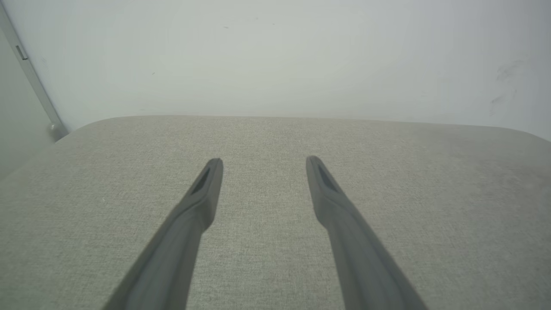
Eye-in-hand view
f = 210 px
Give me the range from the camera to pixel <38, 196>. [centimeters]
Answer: About 24.8 cm.
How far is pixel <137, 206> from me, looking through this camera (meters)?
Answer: About 0.237 m.
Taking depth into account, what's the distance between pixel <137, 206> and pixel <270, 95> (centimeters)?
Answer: About 47.1 cm.
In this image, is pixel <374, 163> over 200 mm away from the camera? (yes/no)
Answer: Yes.
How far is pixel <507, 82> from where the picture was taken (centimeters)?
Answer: About 62.0 cm.
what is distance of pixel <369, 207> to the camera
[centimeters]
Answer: About 24.9 cm.
